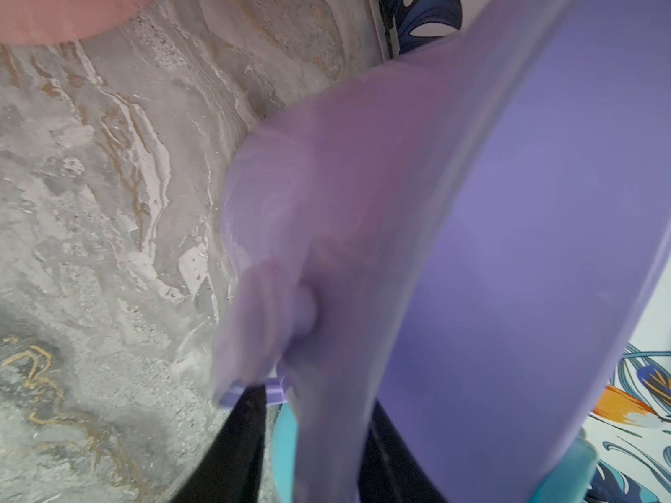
What's the distance to the surface at 256,54 from the camera position?
In camera coordinates, the surface at 256,54 has a depth of 7.5 in.
Out of the surface at 63,267 and the surface at 267,52, which is closer in?
Between the surface at 63,267 and the surface at 267,52, the one closer to the camera is the surface at 63,267.
Give me the depth of the surface at 13,267.
In this image, the depth of the surface at 13,267 is roughly 5.0 in.
Compare the surface at 342,76 with the surface at 134,307: which one is closer to the camera?
Comparing the surface at 342,76 and the surface at 134,307, the smaller distance from the camera belongs to the surface at 134,307.
What's the z-distance of the surface at 625,449 from the camera?
The distance from the camera to the surface at 625,449 is 17.0 in.
distance from the surface at 625,449 to the surface at 13,267?
The surface at 625,449 and the surface at 13,267 sit about 26.6 in from each other.
